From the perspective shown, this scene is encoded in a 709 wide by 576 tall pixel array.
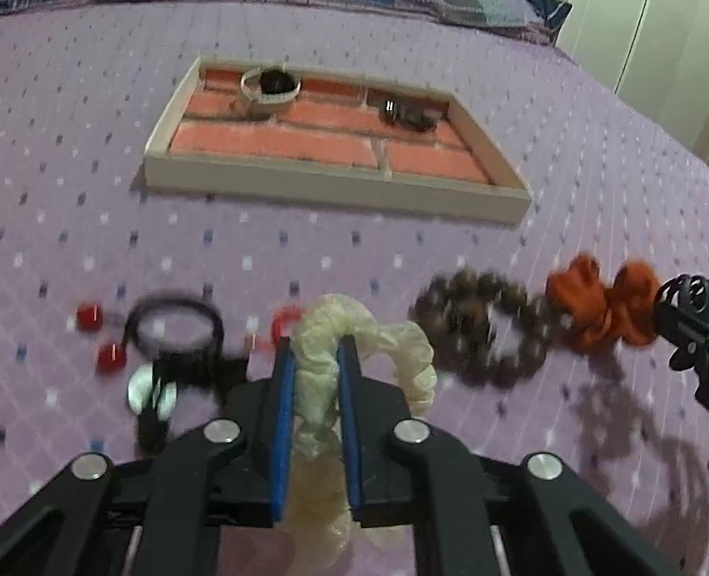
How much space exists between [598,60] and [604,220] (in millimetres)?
1313

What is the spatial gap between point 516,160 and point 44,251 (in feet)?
1.62

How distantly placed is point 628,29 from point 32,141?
6.018 ft

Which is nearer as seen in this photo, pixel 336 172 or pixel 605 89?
pixel 336 172

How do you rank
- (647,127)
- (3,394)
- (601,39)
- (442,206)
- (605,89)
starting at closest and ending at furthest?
(3,394)
(442,206)
(647,127)
(605,89)
(601,39)

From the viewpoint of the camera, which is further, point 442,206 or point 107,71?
point 107,71

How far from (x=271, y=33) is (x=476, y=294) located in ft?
2.11

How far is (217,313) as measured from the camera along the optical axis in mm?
238

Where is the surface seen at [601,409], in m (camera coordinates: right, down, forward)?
(0.162, 0.083, 0.244)

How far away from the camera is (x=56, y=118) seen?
0.36 meters

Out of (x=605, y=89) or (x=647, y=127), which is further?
(x=605, y=89)

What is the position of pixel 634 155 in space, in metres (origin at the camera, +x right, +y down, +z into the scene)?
(0.495, -0.211, 0.620)

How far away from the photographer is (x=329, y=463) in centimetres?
11.3

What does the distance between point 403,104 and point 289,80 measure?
0.476 feet

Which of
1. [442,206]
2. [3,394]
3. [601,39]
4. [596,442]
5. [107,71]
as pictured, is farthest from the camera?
[601,39]

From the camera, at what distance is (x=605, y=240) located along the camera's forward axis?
39.9 centimetres

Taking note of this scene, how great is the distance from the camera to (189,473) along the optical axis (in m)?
0.06

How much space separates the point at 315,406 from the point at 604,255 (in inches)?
14.84

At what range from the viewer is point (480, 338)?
0.26 m

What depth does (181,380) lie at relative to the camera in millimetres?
199

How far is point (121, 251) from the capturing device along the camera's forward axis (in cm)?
25.9

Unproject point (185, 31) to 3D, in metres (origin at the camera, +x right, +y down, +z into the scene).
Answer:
(-0.293, -0.447, 0.627)

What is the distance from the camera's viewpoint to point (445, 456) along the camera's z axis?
0.238 feet
